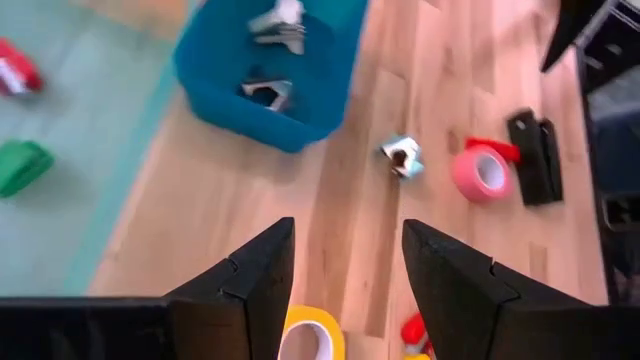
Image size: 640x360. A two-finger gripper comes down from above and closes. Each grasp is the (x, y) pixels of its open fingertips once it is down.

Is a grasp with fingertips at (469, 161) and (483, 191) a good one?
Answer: No

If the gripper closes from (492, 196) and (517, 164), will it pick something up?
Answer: No

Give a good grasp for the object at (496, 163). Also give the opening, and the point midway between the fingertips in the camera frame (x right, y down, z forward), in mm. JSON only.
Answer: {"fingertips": [[461, 143], [491, 210]], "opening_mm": 83, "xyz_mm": [179, -8, 373]}

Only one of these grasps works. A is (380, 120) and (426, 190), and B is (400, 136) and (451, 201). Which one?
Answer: A

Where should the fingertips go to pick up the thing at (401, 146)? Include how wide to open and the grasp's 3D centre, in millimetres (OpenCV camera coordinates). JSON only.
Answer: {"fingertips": [[383, 132], [416, 184]], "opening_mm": 64, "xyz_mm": [81, -26, 339]}

